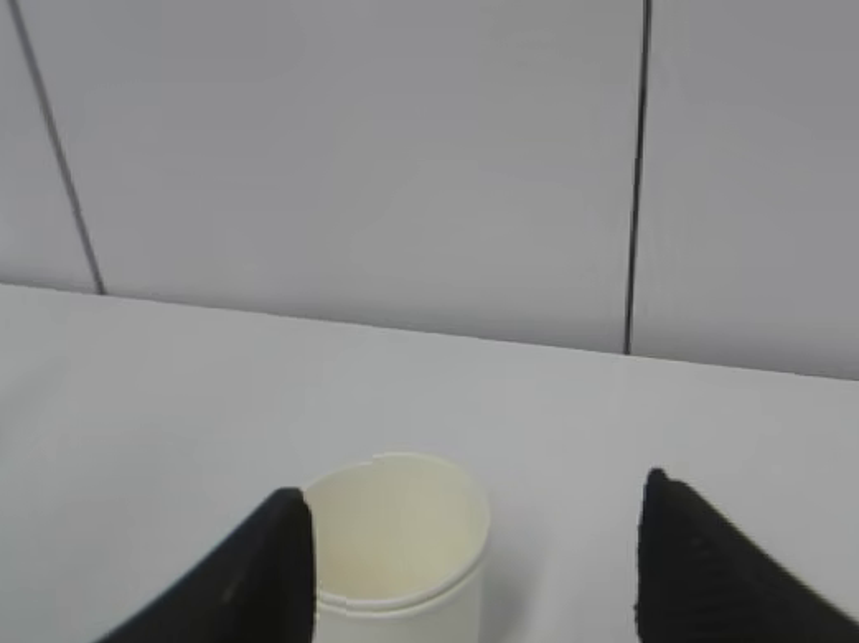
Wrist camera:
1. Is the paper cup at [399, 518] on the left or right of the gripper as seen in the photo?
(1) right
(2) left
2
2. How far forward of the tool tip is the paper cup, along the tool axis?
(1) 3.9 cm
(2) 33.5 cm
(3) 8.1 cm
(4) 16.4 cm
4
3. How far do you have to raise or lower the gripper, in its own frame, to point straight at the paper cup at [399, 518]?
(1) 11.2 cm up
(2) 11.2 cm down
2
